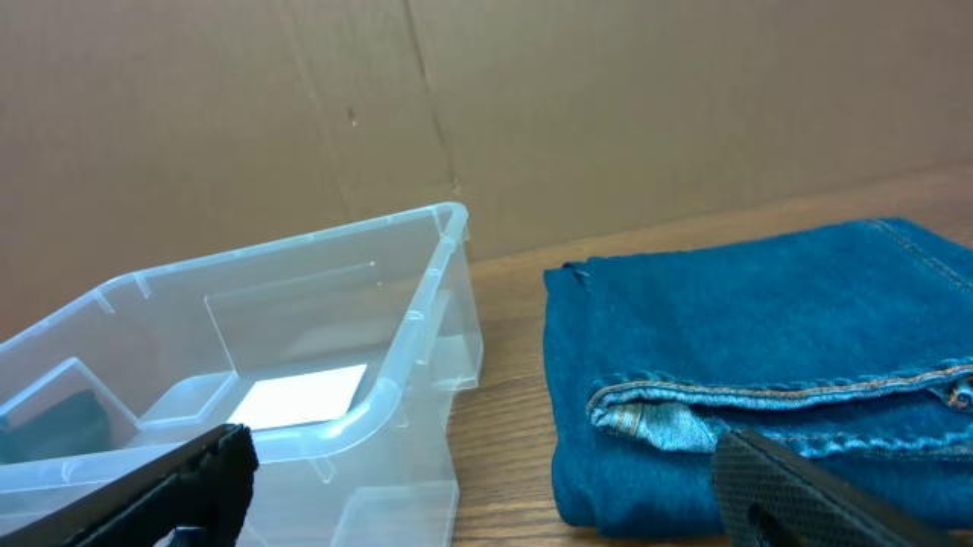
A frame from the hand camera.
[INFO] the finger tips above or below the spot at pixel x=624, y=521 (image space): above
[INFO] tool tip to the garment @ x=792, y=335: 11.0 inches
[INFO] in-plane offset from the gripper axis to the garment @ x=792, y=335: 7.5 inches right; 3.5 inches down
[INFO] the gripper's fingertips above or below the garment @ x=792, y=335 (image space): below
